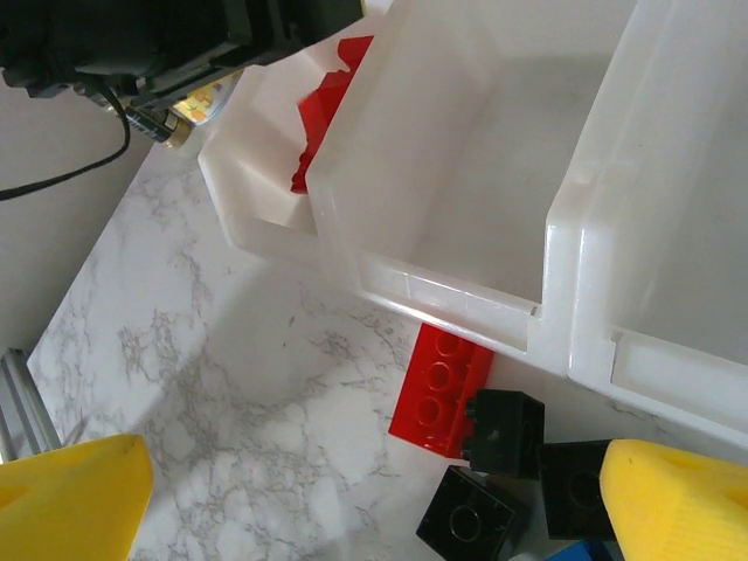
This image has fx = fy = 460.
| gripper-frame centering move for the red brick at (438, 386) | Right by 3 centimeters / down by 6 centimeters |
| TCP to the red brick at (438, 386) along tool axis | 10 centimeters |
